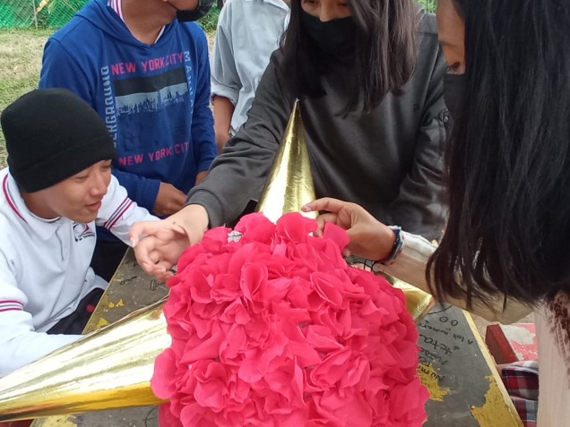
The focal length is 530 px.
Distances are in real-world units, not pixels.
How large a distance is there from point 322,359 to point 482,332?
1.90 m

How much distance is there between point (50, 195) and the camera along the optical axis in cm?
130

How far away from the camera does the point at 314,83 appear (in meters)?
1.39

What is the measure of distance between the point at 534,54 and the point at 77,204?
42.6 inches

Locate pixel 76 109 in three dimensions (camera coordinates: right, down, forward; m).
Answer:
(-0.52, -0.26, 1.29)

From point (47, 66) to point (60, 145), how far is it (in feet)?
1.67

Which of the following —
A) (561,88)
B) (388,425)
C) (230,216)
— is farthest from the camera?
(230,216)

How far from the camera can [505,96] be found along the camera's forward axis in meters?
0.65

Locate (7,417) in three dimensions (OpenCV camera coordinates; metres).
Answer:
(-0.40, 0.30, 0.77)

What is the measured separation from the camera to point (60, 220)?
4.64ft

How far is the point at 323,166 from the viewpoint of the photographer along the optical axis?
146 centimetres

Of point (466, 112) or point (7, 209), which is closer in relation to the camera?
point (466, 112)

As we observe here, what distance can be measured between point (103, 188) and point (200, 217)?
36 cm

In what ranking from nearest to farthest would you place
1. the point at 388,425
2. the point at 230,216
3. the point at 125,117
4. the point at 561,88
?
the point at 561,88 → the point at 388,425 → the point at 230,216 → the point at 125,117

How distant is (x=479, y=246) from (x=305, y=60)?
0.79 metres

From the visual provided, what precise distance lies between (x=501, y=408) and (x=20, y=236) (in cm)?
119

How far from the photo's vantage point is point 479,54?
672 mm

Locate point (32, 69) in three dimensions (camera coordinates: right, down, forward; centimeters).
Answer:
(-308, -176, 634)

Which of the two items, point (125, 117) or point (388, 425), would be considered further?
point (125, 117)

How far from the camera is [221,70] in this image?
6.98 feet

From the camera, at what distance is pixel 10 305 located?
1.16m

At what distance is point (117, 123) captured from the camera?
5.82 feet

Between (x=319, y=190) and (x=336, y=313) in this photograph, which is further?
(x=319, y=190)
